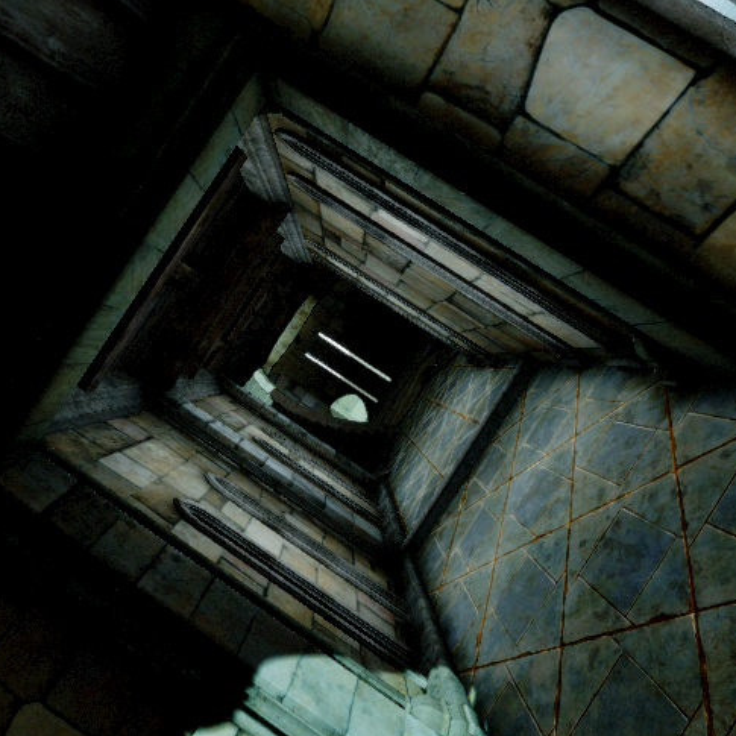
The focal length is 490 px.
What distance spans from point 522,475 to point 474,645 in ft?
5.44

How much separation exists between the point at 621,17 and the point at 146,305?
4306 millimetres

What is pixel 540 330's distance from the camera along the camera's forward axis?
16.7 feet

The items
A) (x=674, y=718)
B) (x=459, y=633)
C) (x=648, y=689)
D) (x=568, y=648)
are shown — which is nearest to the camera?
(x=674, y=718)

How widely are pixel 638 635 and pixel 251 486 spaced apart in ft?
13.3

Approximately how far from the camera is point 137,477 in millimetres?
4127

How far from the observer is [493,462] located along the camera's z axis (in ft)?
19.5

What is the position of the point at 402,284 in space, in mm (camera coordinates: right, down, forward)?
(463, -1209, 6971)

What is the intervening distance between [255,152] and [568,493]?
425 centimetres

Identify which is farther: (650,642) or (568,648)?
(568,648)

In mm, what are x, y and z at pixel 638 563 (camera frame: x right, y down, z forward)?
(1585, 1155, 3147)

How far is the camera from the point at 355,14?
2716mm

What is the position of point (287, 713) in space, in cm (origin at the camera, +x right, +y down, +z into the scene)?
(-49, 202, 293)

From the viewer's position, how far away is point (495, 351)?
753 cm

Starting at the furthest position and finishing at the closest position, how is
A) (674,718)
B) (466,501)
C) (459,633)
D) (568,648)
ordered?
1. (466,501)
2. (459,633)
3. (568,648)
4. (674,718)

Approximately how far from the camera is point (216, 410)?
7940mm

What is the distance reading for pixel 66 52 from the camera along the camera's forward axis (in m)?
2.22

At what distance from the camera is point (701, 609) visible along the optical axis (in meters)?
2.63

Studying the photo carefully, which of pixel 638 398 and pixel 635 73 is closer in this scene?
pixel 635 73

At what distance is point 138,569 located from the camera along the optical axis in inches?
115

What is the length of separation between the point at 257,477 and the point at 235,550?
212cm

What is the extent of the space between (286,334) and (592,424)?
40.3 ft

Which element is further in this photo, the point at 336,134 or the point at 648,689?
the point at 336,134
